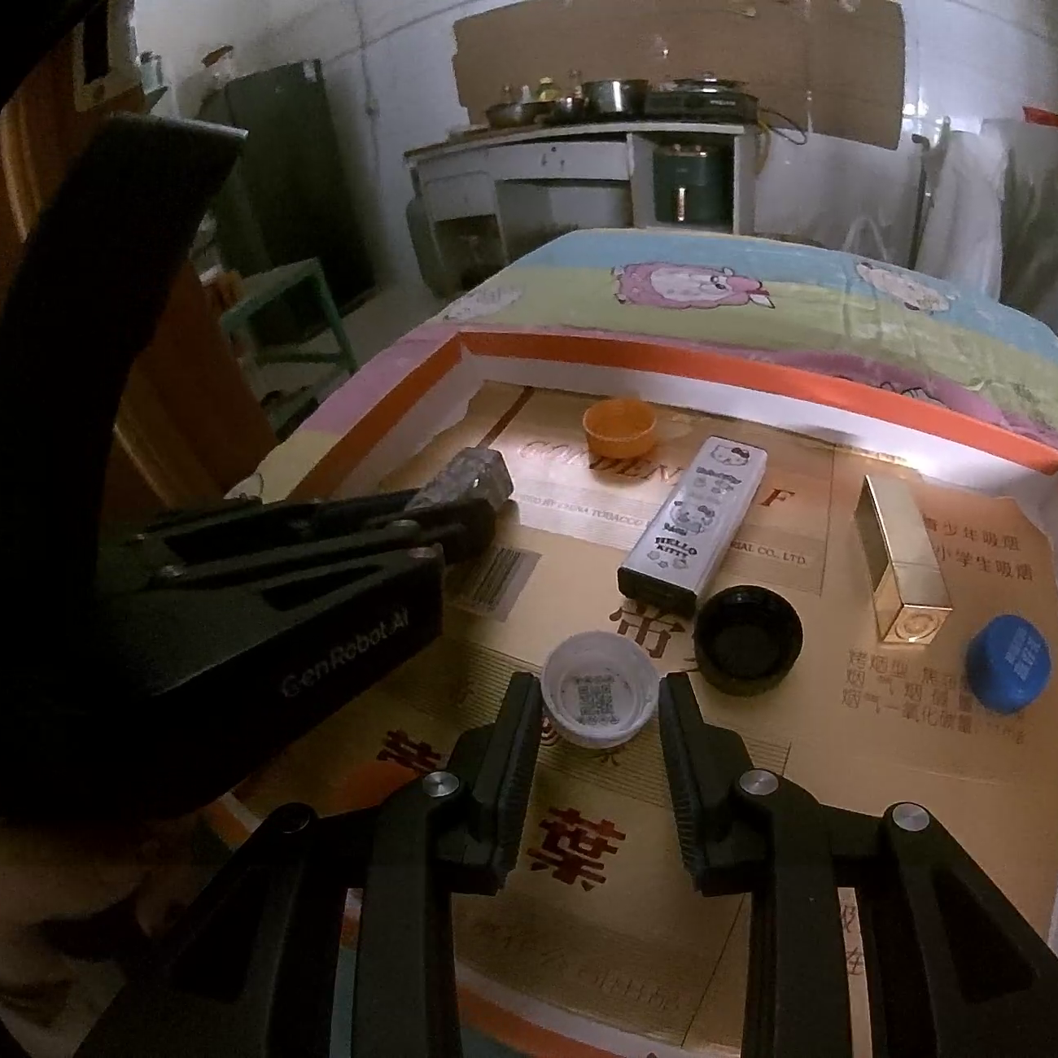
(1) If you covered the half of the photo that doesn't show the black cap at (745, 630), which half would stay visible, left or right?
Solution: Right
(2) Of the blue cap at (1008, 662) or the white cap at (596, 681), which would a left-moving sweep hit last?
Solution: The white cap
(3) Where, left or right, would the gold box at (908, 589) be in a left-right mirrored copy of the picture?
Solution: Left
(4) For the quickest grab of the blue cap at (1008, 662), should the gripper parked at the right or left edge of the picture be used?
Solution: Right
